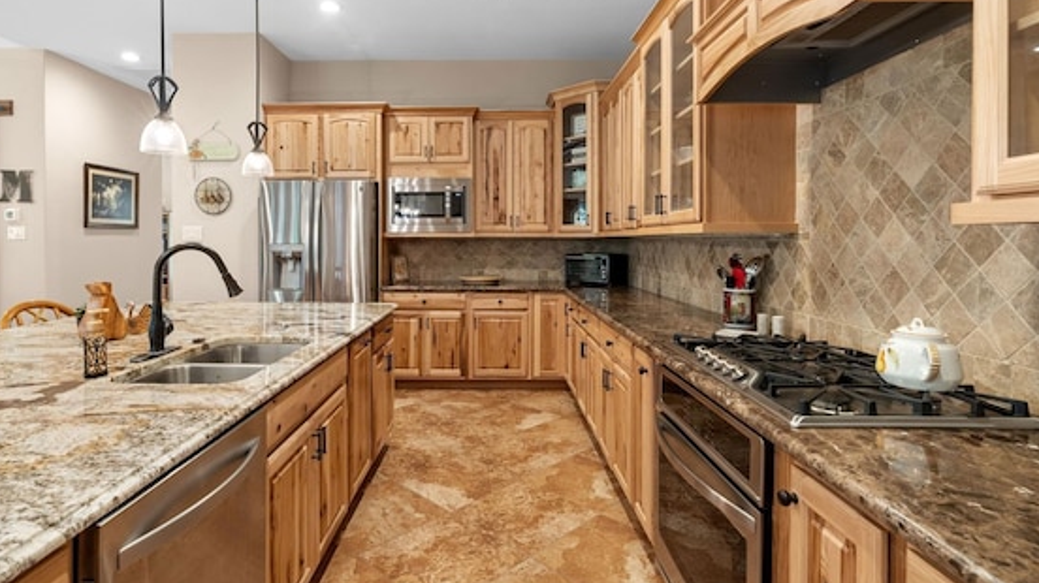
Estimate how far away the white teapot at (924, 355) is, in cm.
123.1
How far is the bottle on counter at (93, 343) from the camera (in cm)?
150.4
